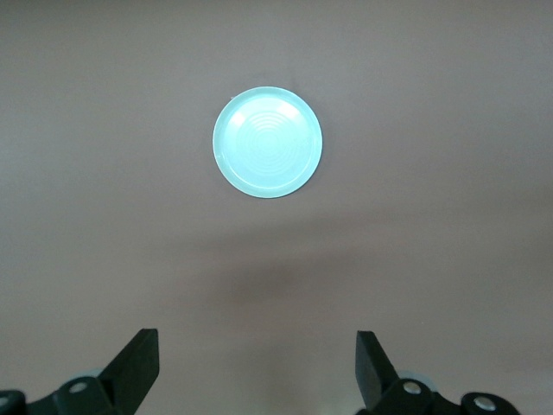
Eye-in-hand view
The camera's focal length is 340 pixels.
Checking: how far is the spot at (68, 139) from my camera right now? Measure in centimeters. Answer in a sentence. The range from the camera to the spot at (68, 139) is 57.8 cm.
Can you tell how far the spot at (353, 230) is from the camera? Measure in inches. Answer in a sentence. The spot at (353, 230) appears at a camera distance of 23.7 in.
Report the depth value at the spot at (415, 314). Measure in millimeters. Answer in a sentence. Seen from the camera, the spot at (415, 314) lies at a depth of 627 mm.
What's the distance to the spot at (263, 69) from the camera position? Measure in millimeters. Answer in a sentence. The z-distance from the camera to the spot at (263, 69) is 558 mm.
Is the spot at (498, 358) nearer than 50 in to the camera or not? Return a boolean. True
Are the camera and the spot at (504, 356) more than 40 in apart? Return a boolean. False
